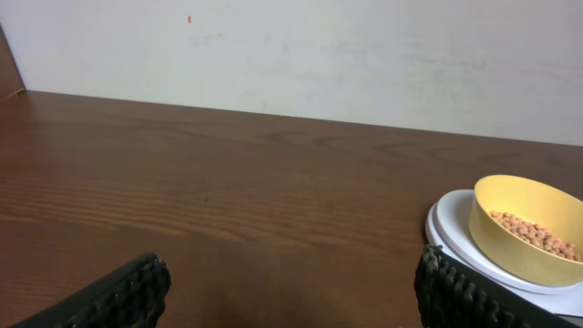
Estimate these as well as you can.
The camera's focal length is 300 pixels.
In this image, the depth of the surface at (510, 225) is roughly 31 centimetres.
In this photo, of the surface at (195, 246) and the surface at (434, 122), the more distant one is the surface at (434, 122).
The depth of the surface at (150, 261) is 9 centimetres.
Seen from the camera, the surface at (449, 76) lies at a depth of 57 centimetres.
From where the picture was taken, the surface at (536, 71) is about 56 centimetres away.
